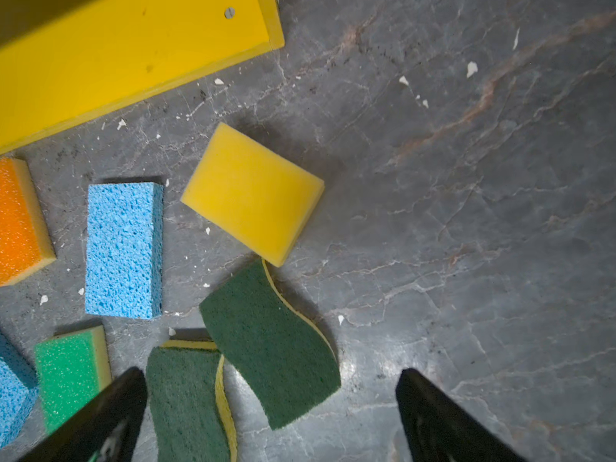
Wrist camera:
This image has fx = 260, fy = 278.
Would moving the orange sponge at (15, 246) left or right bring it to the horizontal centre of the image?
Answer:
Right.
Hey, the place where the scourer at (248, 189) is: how would the light blue sponge at (125, 206) have to move to get there, in the camera's left/right, up/down and forward/back? Give it in cm.
Answer:
Right: 12.1 cm, up: 0.8 cm and back: 4.4 cm.
Is the scourer more than 9 cm wide from edge to edge? Answer yes or no.
Answer:
No.
